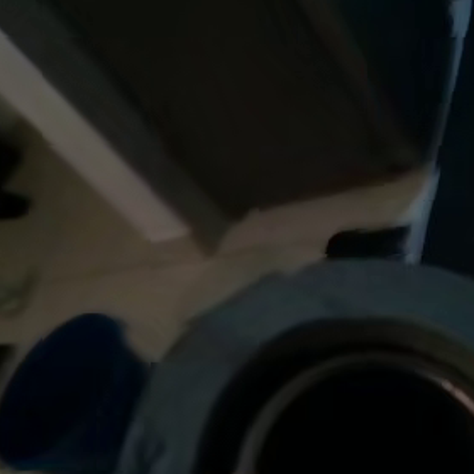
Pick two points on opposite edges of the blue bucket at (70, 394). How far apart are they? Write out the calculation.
Physical size ≈ 24.2 cm
Edge pixels: (46, 472), (97, 314)
Apparent size = √((97 − 46)² + (472 − 314)²) = 166 px
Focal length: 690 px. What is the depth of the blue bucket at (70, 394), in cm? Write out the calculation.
Distance from the camera = focal length × physical size ÷ apparent size = 690 × 24.2 ÷ 166 = 100.6 cm
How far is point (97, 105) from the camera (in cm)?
121.3
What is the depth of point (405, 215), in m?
1.172
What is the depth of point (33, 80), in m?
1.148
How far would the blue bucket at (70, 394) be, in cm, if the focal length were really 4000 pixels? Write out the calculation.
Distance from the camera = focal length × physical size ÷ apparent size = 4000 × 24.2 ÷ 166 = 583.1 cm
